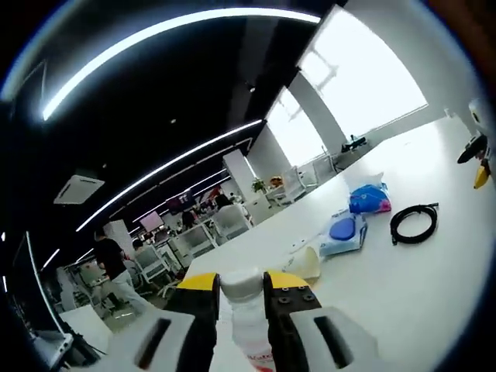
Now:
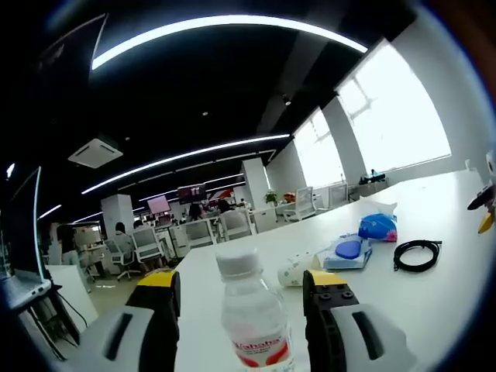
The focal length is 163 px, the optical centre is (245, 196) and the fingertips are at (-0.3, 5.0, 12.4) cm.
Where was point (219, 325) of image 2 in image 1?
[233, 342]
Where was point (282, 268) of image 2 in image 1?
[279, 265]
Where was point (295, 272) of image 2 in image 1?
[293, 268]
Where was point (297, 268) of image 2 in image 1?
[294, 264]
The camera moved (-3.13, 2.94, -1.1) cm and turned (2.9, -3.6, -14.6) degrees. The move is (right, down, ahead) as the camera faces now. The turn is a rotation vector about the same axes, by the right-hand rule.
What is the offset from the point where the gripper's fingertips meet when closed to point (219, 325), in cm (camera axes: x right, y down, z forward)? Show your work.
In image 1: (233, 342)
Lens distortion: too large to triangulate
Depth by eye ≈ 23.3 cm
Right of the camera ≈ -4.8 cm
Down from the camera ≈ 24.3 cm
From the fingertips = (right, down, depth) - fingertips = (-4.8, 24.3, 23.3) - (-0.3, 5.0, 12.4) = (-4.5, 19.3, 10.9) cm
Would the fingertips close on that exact spot? no
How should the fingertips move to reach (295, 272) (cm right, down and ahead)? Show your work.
In image 1: (293, 268)
Lens distortion: significant, but it mostly cancels in the depth
Corrected for the turn = (293, 268) rotated by (-2.9, 3.6, 14.6) degrees = (284, 291)
Disparity in y = 291 - 272 = 19 px
Pixels from centre = 291 - 196 = 95 px
Depth = (focal length × move down - pixels from centre × move ahead) / disparity = (163 × 2.94 - 95 × (-1.1)) / 19 = (479.22 - (-104.5)) / 19 = 583.72 / 19 = 30.7 cm
Right of the camera ≈ 10.7 cm
Down from the camera ≈ 16.0 cm
From the fingertips = (right, down, depth) - fingertips = (10.7, 16.0, 30.7) - (-0.3, 5.0, 12.4) = (11.0, 11.0, 18.3) cm
Would the fingertips close on that exact spot? no
